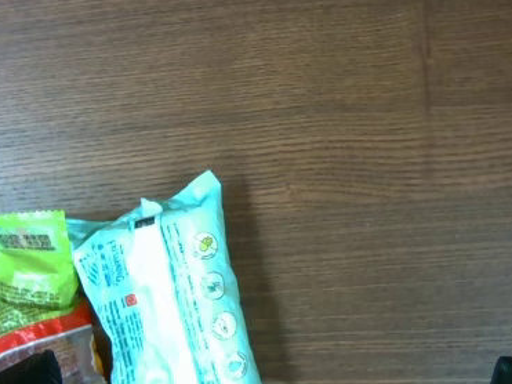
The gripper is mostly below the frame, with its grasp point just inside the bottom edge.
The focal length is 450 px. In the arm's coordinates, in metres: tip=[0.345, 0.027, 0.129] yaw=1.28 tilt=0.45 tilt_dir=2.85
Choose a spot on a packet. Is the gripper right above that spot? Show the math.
Packet: pixel (151, 260)
Where the gripper would land: (275, 286)
Gap right in the image: about -0.058 m
Gap up in the image: about 0.015 m
Image right, in the arm's axes = (cos(yaw), sin(yaw)) = (cos(1.28), sin(1.28)) = (0.287, 0.958)
Image up, in the arm's axes = (-sin(yaw), cos(yaw)) = (-0.958, 0.287)
Move = gap right * image right + gap up * image up = -0.058 * (0.287, 0.958) + 0.015 * (-0.958, 0.287) = (-0.031, -0.051) m
Target = tip + move = (0.345, 0.027) + (-0.031, -0.051) = (0.314, -0.024) m
Distance to move = sqrt((-0.031)^2 + (-0.051)^2) = 0.060 m
Lined up (within 0.02 m)? 0.060 >= 0.02, so no
